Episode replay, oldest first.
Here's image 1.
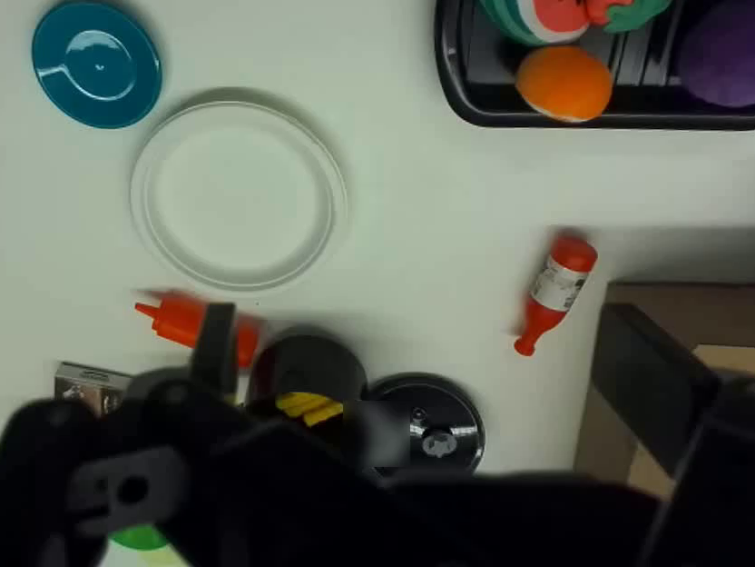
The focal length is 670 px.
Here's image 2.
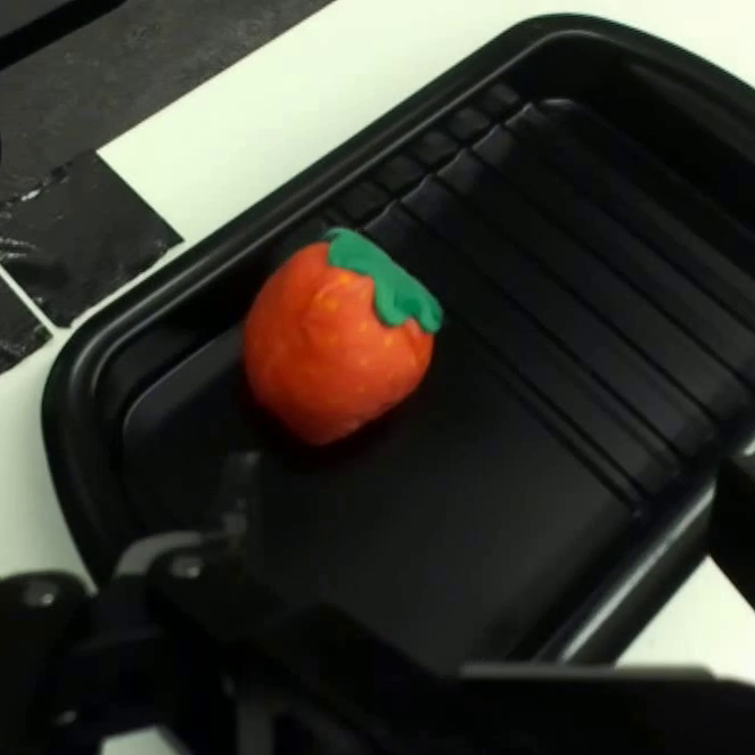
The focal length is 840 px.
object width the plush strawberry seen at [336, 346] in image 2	4.8 centimetres
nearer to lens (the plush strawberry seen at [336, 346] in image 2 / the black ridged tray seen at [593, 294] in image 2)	The plush strawberry
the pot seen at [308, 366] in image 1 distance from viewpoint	57.0 centimetres
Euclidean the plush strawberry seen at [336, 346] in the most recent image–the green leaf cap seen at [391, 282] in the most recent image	2.2 centimetres
